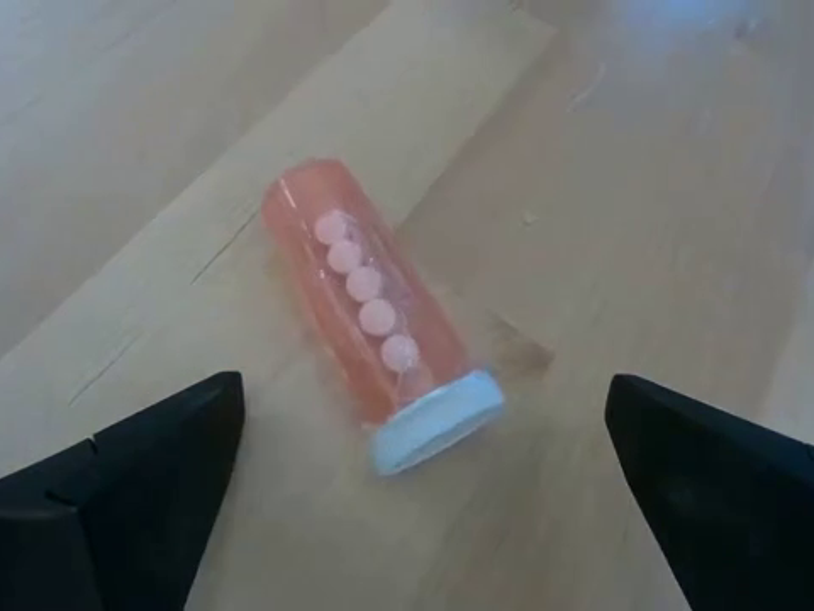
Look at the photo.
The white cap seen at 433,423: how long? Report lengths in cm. Best guess, 2.9 centimetres.
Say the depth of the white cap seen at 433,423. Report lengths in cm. The camera is 10.5 centimetres from the white cap seen at 433,423.
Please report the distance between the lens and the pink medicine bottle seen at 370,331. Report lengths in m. Roughly 0.118 metres from the viewpoint.
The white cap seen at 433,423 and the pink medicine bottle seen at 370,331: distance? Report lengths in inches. It's about 1.0 inches.
